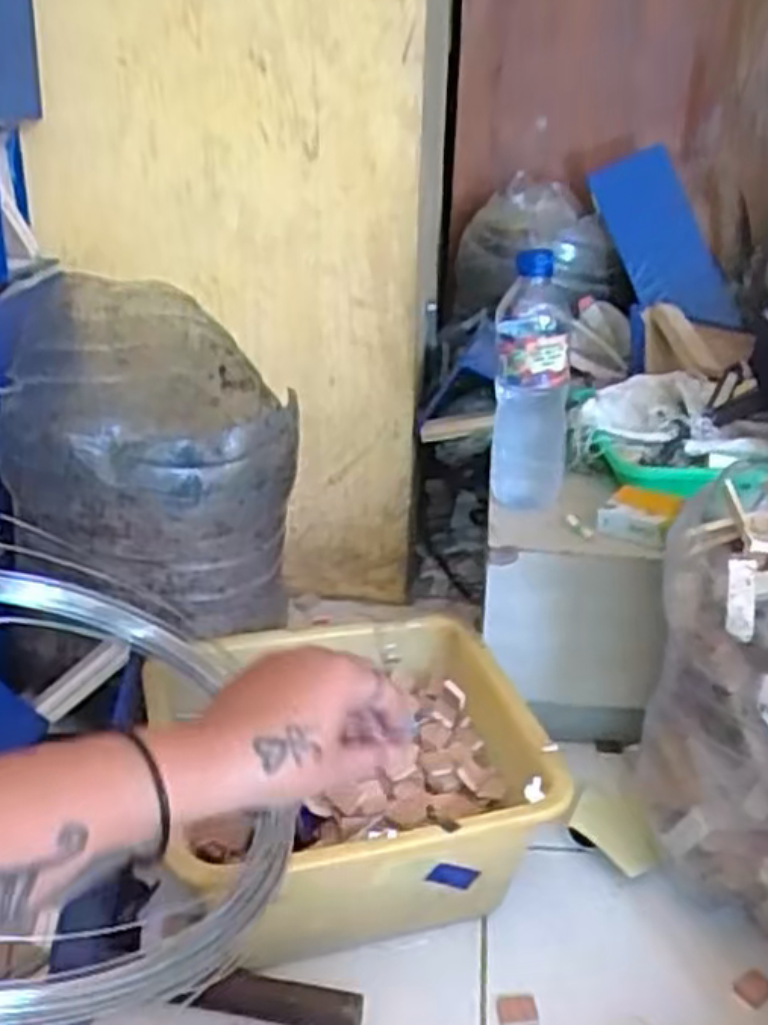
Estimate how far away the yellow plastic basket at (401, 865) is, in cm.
75.9
